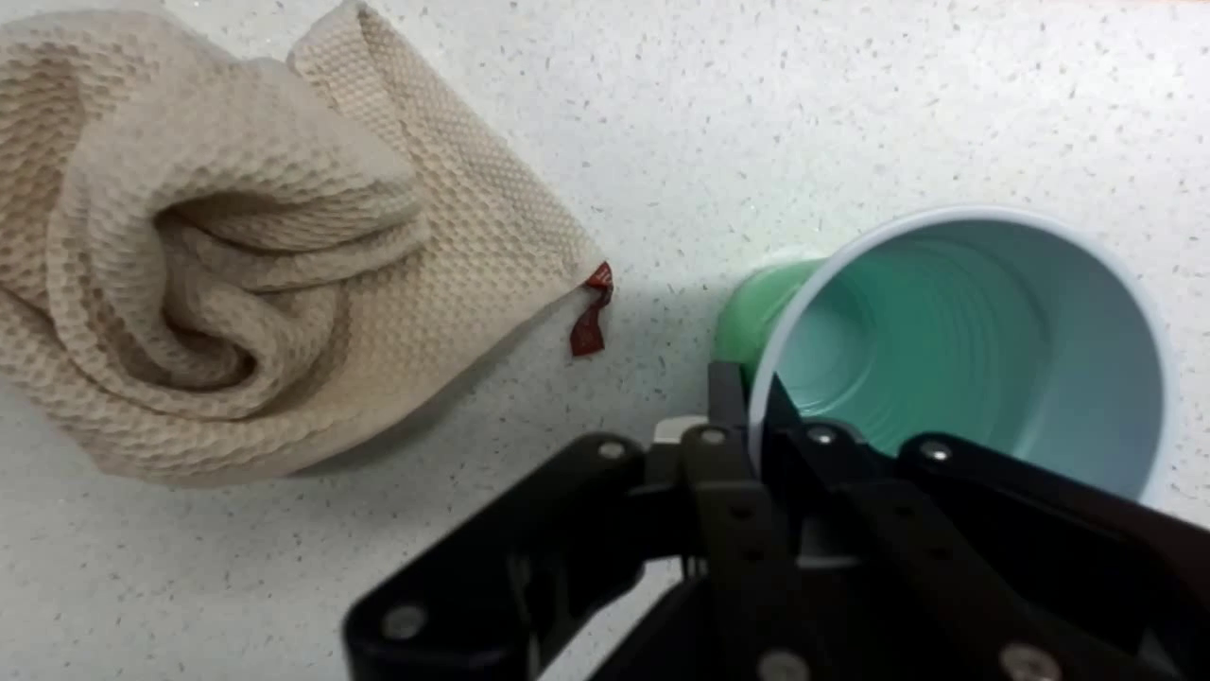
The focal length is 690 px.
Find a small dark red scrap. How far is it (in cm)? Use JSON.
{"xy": [590, 317], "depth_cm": 26.2}
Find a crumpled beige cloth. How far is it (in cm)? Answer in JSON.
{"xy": [265, 284], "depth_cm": 23.6}
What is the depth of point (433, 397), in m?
0.271
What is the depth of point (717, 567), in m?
0.087
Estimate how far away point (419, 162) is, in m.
0.252
